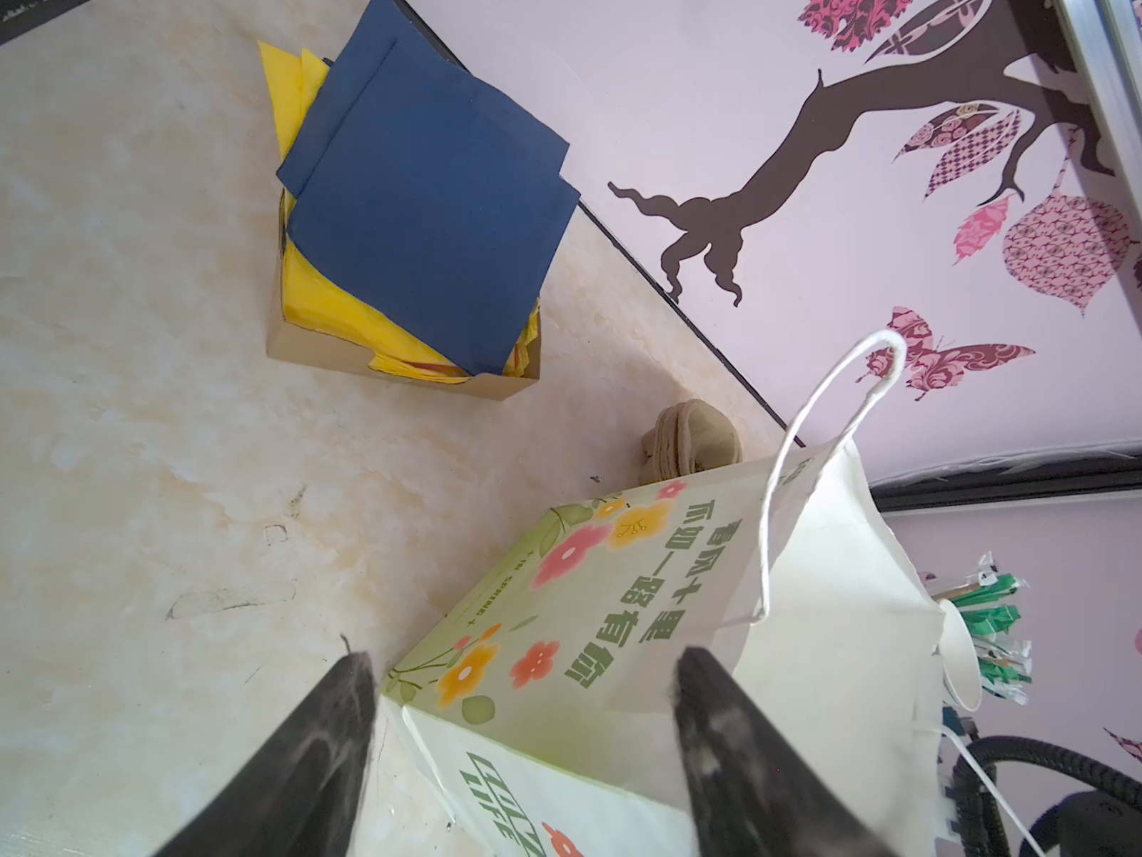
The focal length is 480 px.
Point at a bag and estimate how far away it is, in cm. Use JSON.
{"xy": [524, 703], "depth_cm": 21.8}
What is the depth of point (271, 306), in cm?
33.8
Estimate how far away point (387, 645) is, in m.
0.344
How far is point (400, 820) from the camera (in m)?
0.322
